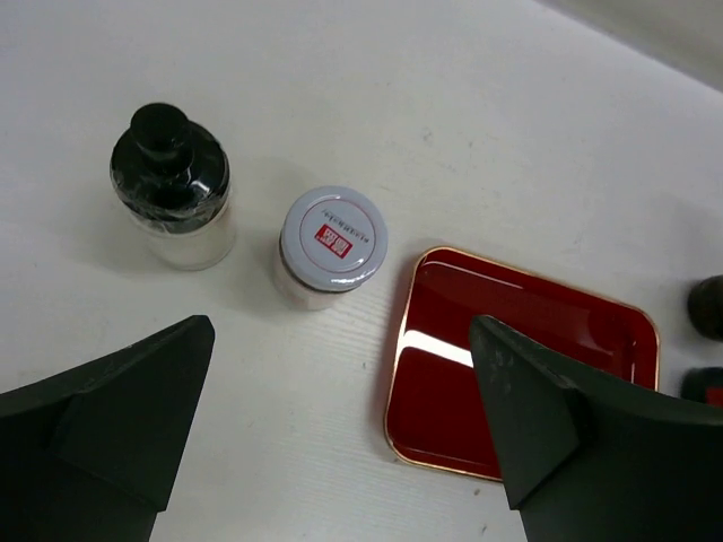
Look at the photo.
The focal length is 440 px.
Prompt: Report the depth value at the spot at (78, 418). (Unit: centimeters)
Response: 7.8

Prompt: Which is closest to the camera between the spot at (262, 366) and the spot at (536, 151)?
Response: spot at (262, 366)

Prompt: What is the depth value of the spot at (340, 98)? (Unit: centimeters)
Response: 37.8

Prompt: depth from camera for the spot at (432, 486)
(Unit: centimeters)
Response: 33.0

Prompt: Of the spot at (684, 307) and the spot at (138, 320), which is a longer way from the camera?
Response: spot at (684, 307)

